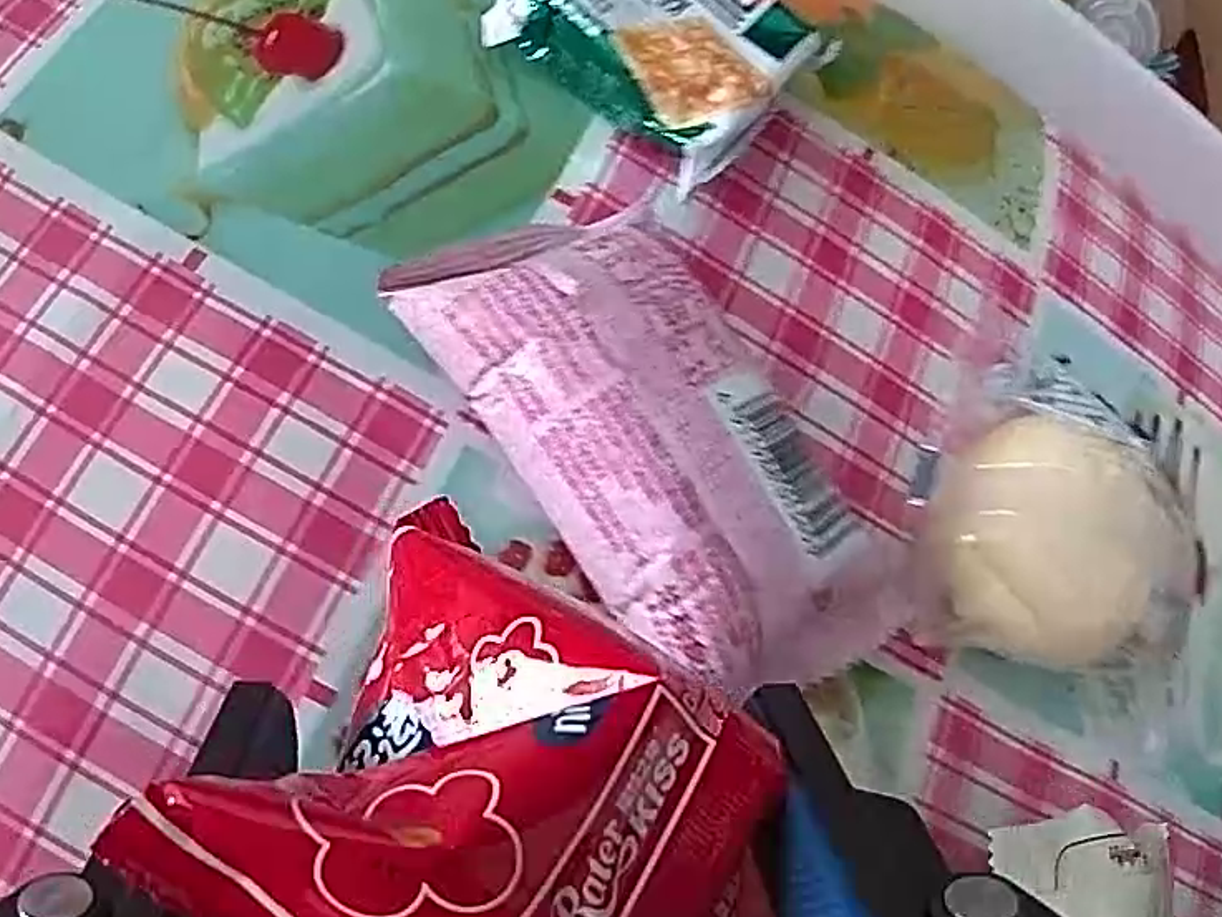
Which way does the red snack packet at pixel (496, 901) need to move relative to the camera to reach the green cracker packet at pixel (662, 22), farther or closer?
farther
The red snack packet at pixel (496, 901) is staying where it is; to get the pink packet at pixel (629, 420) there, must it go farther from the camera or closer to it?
closer
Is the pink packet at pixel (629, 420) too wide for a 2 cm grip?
yes
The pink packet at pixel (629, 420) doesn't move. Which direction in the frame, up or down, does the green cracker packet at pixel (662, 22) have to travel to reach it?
down
